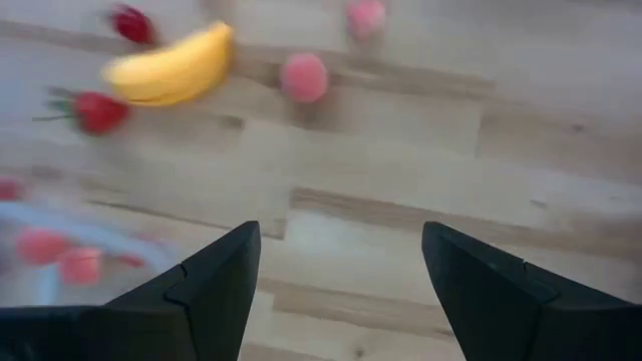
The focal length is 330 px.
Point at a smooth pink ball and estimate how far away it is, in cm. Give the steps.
Position in the image: (304, 73)
Edges: (304, 53), (304, 101)
Apparent size = 101 − 53 = 48 px
Real size ≈ 3.2 cm
Depth = focal length × real size ÷ apparent size = 330 × 3.2 ÷ 48 = 22.0 cm
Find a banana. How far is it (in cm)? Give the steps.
Position in the image: (162, 76)
Edges: (117, 91), (231, 50)
Apparent size = √((231 − 117)² + (91 − 50)²) = 121 px
Real size ≈ 8.5 cm
Depth = focal length × real size ÷ apparent size = 330 × 8.5 ÷ 121 = 23.2 cm
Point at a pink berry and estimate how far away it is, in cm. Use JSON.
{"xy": [41, 244], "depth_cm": 24.3}
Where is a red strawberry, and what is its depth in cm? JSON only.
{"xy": [132, 25], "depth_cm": 23.1}
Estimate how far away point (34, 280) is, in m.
0.271
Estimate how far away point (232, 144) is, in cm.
25.1
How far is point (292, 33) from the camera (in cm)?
24.2
